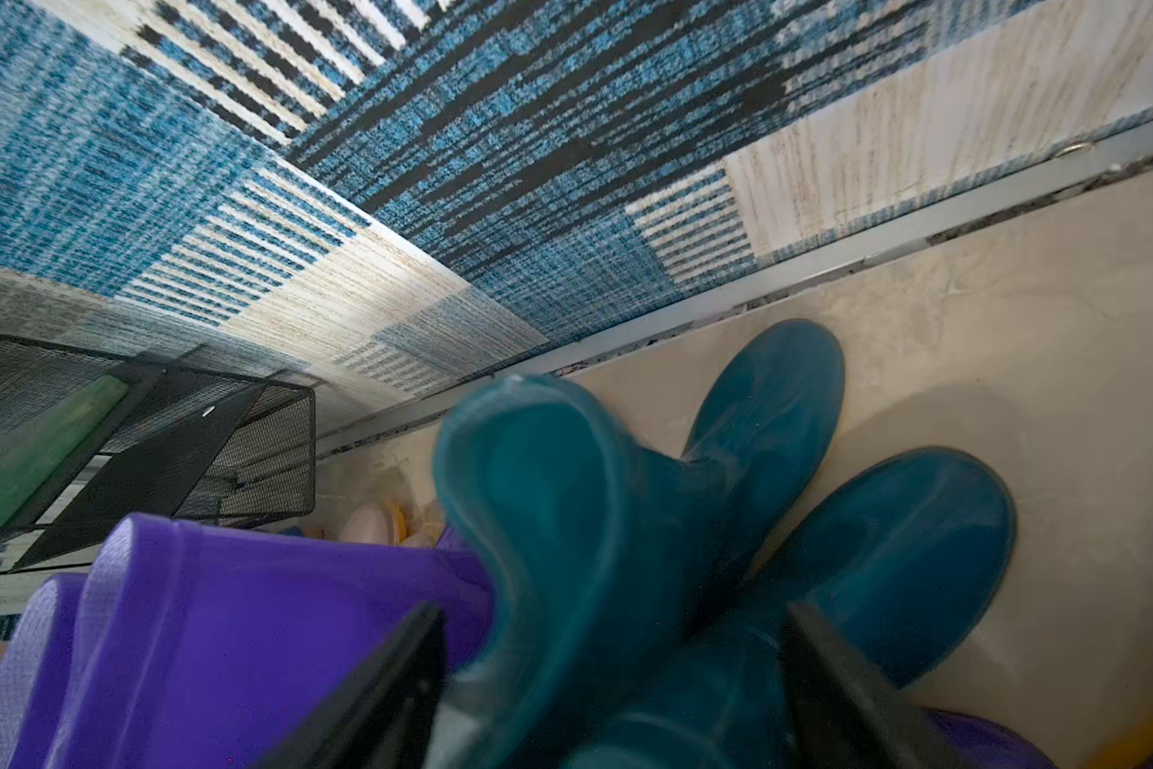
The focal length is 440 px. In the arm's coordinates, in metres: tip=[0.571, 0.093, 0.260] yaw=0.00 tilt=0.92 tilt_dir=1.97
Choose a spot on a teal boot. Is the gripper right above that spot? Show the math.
Teal boot: pixel (898, 553)
Going straight down, the gripper lands at: (777, 583)
Gap right in the picture ≈ 0.069 m
Gap up in the picture ≈ 0.017 m
Picture right, in the arm's axes = (cos(yaw), sin(yaw)) = (cos(0.00), sin(0.00)) = (1.000, 0.000)
Picture up, in the arm's axes = (-sin(yaw), cos(yaw)) = (0.000, 1.000)
Move = gap right * picture right + gap up * picture up = 0.069 * (1.000, 0.000) + 0.017 * (0.000, 1.000) = (0.069, 0.017) m
Goal = tip + move = (0.571, 0.093) + (0.069, 0.017) = (0.640, 0.110) m
Length of the move = sqrt(0.069^2 + 0.017^2) = 0.071 m
Lined up (within 0.02 m)? 0.071 >= 0.02, so no
